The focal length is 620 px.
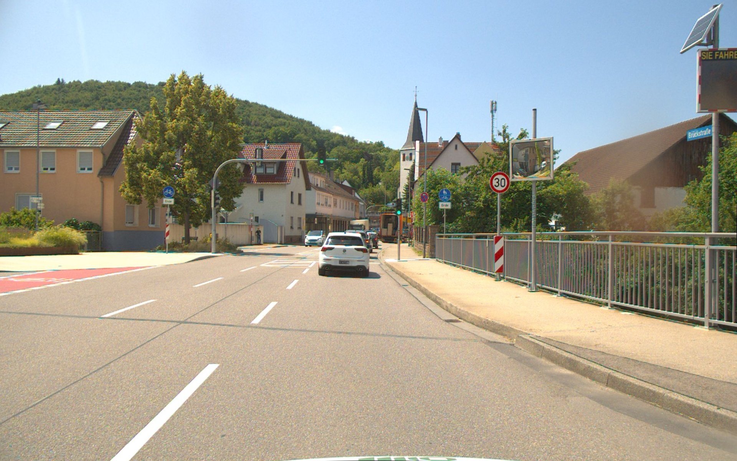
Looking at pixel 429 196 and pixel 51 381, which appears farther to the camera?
pixel 429 196

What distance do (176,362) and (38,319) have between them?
14.6ft

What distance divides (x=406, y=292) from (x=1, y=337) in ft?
30.8

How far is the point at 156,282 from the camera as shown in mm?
16850

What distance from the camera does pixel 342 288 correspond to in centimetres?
1636

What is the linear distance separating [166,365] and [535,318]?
5.60m

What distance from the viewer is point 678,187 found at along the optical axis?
145 feet

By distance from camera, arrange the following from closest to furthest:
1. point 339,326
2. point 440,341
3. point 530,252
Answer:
point 440,341, point 339,326, point 530,252

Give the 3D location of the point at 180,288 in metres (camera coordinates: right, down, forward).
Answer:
(-4.82, 1.45, 15.38)

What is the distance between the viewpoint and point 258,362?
710cm

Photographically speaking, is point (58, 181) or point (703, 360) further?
point (58, 181)

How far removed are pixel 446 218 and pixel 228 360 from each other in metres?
30.7

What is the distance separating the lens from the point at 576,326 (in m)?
8.91

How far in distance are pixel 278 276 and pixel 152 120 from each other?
22.6 m

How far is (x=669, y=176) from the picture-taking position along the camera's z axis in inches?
1737

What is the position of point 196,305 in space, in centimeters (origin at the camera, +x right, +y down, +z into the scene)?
(-344, 145, 1199)

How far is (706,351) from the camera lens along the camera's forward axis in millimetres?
7071

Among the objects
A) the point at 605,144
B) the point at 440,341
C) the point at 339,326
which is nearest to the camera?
the point at 440,341

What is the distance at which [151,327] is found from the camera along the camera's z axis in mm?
9379

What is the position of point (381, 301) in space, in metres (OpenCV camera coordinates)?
(0.16, 1.56, 13.59)

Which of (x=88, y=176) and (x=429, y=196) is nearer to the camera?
(x=429, y=196)

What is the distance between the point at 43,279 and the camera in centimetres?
1696

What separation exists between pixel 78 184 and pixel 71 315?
114 feet
